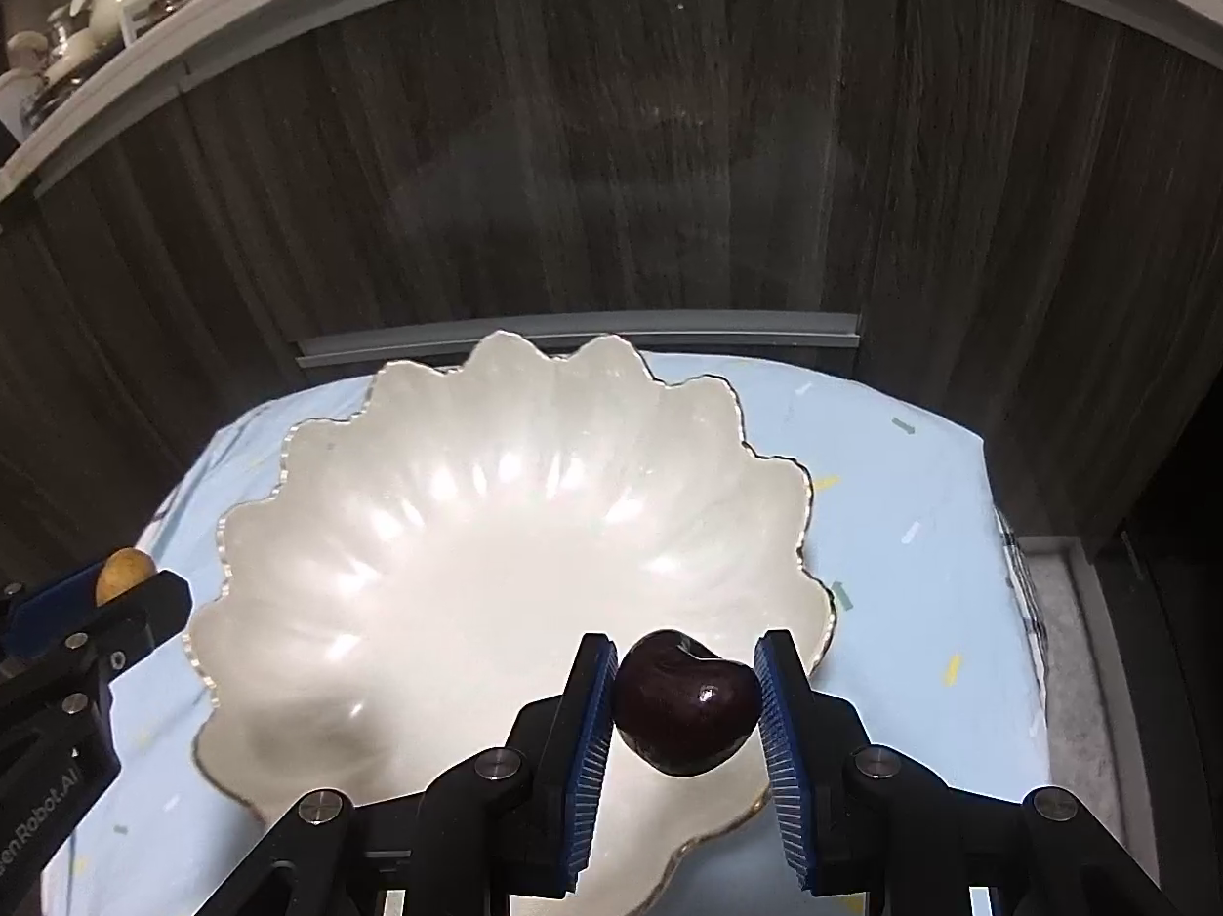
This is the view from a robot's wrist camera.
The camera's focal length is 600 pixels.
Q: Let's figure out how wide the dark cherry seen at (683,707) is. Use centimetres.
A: ~2.8 cm
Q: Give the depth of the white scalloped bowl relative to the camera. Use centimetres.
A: ~29.3 cm
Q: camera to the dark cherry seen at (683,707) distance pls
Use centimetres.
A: ~10.3 cm
